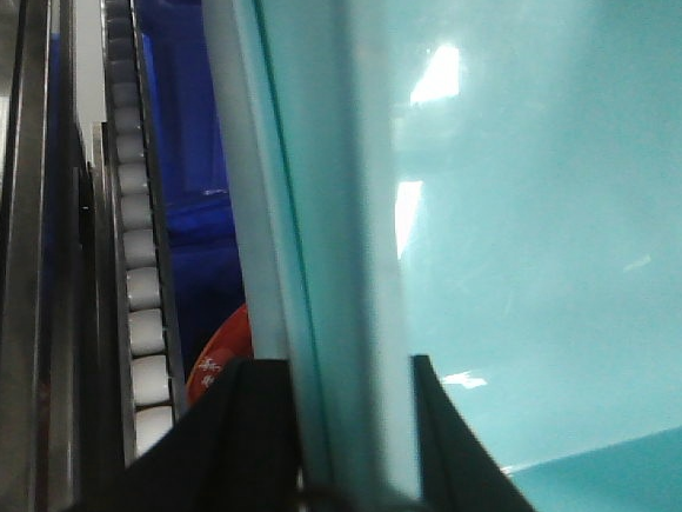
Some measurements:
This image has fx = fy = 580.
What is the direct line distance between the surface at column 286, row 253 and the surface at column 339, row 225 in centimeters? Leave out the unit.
2
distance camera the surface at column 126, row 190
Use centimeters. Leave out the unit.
45
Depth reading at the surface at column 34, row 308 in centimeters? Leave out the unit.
36
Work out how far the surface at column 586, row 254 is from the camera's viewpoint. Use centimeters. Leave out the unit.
22
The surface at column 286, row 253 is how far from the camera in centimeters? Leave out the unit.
9
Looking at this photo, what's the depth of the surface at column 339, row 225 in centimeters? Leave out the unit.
8
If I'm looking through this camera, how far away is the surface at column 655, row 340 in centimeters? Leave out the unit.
23
